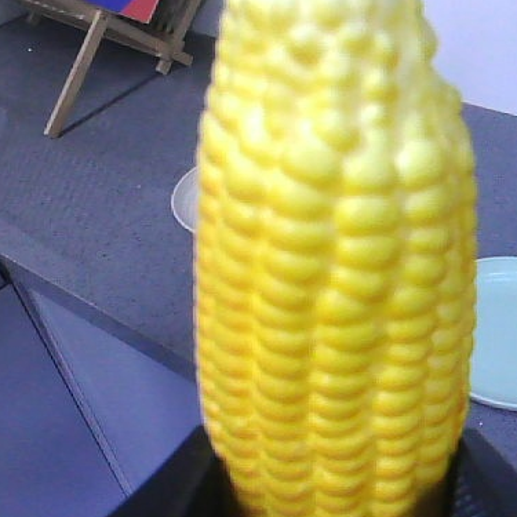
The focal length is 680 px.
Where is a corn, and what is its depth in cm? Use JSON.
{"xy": [334, 239], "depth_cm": 7.7}
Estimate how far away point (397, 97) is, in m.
0.08
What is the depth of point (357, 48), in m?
0.07
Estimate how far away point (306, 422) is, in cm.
9.0
